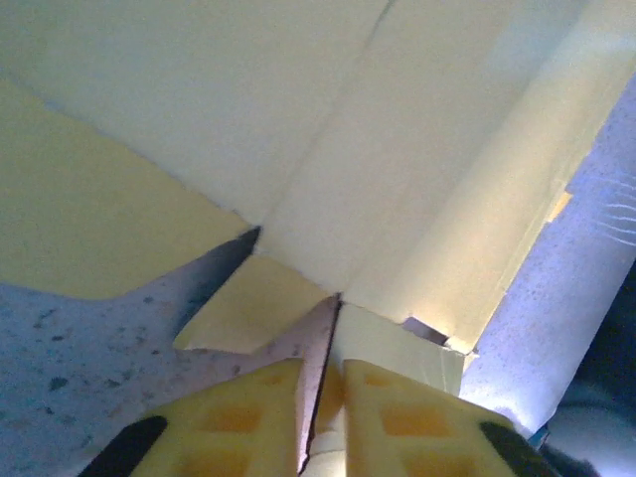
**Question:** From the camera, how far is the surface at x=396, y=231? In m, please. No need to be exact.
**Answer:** 0.12 meters

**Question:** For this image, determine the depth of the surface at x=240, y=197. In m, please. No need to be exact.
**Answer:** 0.08 meters

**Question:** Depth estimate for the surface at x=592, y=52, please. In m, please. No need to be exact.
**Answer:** 0.16 meters

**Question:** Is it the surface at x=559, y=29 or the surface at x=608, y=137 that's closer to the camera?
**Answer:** The surface at x=559, y=29

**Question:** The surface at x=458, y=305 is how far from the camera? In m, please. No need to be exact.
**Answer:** 0.16 meters

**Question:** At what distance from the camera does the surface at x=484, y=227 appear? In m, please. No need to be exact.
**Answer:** 0.15 meters

